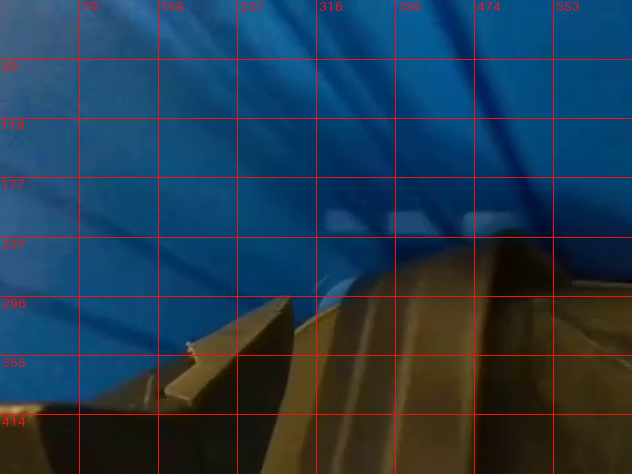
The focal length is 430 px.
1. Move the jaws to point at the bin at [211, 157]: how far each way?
Left: 2.5 inches, up: 1.3 inches
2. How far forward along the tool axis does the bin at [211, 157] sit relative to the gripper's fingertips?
About 1.8 inches
